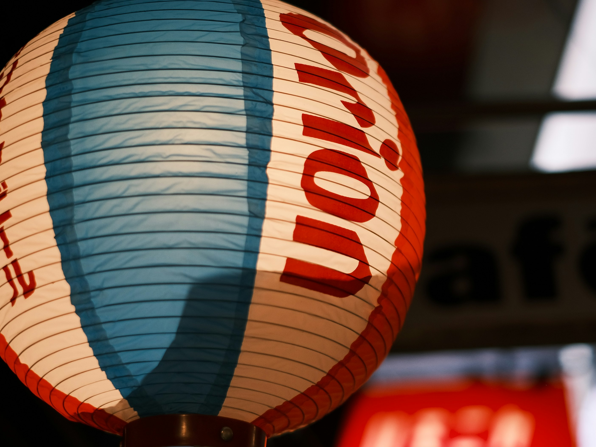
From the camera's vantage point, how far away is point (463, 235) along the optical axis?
7.43ft

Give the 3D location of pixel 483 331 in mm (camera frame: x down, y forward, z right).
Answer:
(327, 2089, 558)

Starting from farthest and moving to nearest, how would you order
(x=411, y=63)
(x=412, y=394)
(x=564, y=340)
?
1. (x=412, y=394)
2. (x=411, y=63)
3. (x=564, y=340)

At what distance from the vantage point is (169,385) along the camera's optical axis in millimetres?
989

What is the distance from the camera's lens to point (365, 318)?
1.05 metres

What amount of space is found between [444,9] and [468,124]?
823 millimetres

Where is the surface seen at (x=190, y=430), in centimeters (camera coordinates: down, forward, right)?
(30, 103, -16)

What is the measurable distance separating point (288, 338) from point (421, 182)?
417 mm

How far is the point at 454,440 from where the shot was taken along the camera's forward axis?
4091 millimetres

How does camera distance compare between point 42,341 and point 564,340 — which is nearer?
point 42,341

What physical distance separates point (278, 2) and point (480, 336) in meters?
1.29

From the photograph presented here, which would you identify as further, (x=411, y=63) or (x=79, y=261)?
(x=411, y=63)

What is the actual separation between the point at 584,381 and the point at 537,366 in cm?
76

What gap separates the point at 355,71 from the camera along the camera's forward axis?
3.68 feet

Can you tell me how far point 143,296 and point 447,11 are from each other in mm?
2498

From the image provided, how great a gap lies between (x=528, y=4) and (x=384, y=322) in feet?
8.05

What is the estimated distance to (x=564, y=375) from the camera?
20.8 ft

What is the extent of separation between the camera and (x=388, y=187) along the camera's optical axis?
1.05 meters

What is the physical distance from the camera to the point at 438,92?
11.1 ft

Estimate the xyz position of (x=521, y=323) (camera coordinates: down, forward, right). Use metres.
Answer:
(0.30, 2.08, 0.67)

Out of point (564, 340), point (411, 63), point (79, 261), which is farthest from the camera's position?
point (411, 63)

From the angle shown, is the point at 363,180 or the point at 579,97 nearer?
the point at 363,180

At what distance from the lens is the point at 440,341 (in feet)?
6.92
